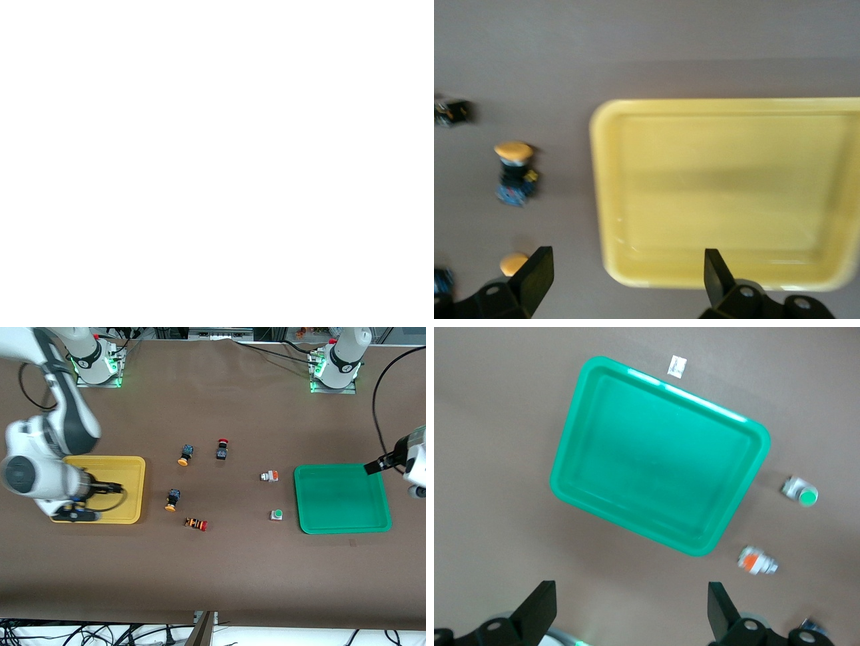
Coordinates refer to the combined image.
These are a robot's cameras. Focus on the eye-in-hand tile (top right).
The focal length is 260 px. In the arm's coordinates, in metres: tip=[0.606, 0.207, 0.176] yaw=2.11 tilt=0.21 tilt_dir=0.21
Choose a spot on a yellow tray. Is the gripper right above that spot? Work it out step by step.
Yellow tray: pixel (727, 192)
Going straight down, the gripper lands at: (647, 165)
Offset right in the image ≈ 0.103 m
Offset up in the image ≈ -0.037 m
Image right, in the arm's axes = (cos(yaw), sin(yaw)) = (cos(2.11), sin(2.11)) = (-0.513, 0.858)
Image up, in the arm's axes = (-sin(yaw), cos(yaw)) = (-0.858, -0.513)
Move = offset right × image right + offset up × image up = 0.103 × (-0.513, 0.858) + (-0.037) × (-0.858, -0.513) = (-0.021, 0.107) m
Goal = tip + move = (0.606, 0.207) + (-0.021, 0.107) = (0.585, 0.314) m
Distance to move = √((-0.021)² + 0.107²) = 0.109 m
Lined up (within 0.02 m)? 0.109 ≥ 0.02, so no
